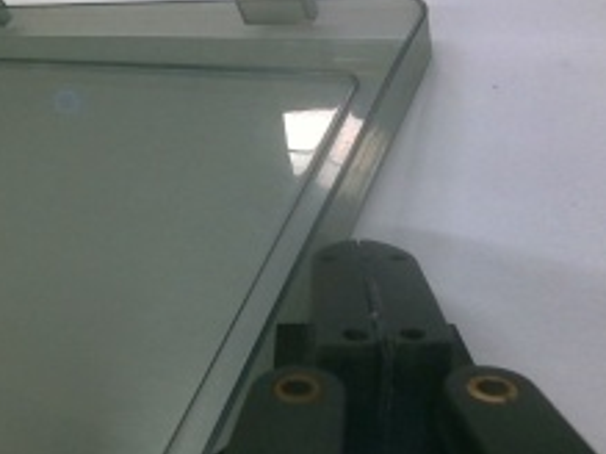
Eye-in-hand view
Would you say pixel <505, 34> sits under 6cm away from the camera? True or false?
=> false
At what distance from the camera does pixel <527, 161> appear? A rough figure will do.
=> roughly 12cm
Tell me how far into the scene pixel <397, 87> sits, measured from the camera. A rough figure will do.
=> roughly 12cm
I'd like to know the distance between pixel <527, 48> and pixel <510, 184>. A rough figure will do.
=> roughly 3cm
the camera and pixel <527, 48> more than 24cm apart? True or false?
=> false
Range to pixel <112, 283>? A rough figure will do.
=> roughly 12cm
